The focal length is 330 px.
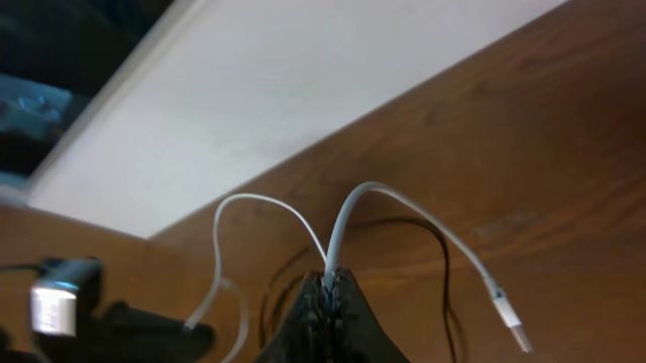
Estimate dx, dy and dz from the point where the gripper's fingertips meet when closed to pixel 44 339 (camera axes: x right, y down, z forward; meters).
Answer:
(-0.201, 0.082, 0.143)

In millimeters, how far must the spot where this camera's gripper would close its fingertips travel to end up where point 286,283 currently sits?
572

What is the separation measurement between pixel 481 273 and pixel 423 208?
12.6 cm

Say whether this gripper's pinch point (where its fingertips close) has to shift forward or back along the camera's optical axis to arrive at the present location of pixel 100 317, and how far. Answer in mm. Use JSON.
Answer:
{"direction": "forward", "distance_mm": 176}

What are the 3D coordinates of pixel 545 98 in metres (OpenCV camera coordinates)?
(0.319, -0.116, 0.459)

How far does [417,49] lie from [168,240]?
91.5 cm

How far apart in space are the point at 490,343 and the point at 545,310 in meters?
0.074

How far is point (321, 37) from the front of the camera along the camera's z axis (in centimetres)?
53.5

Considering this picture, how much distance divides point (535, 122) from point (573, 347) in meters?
0.283

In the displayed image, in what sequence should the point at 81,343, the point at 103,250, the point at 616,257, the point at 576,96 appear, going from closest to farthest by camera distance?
1. the point at 81,343
2. the point at 616,257
3. the point at 576,96
4. the point at 103,250

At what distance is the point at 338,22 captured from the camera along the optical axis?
515 mm

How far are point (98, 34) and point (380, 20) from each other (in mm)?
1160

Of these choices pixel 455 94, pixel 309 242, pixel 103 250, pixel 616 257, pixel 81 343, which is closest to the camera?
pixel 81 343

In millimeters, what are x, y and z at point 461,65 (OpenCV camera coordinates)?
(251, -204, 576)

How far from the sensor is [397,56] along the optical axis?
0.571 meters

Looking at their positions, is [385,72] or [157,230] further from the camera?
[157,230]

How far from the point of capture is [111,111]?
2.135ft

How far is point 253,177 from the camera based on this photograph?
862 mm

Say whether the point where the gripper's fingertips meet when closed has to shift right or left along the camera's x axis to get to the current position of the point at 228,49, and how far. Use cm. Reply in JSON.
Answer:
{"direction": "left", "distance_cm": 15.3}

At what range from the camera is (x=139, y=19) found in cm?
134.9

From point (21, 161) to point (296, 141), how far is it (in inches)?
30.45

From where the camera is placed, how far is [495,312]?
39.6 centimetres

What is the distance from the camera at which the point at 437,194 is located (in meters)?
0.509

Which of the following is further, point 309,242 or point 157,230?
point 157,230

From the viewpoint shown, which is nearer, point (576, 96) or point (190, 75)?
point (576, 96)

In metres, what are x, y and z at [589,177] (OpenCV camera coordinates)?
(0.323, -0.003, 0.388)

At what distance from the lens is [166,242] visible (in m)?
1.044
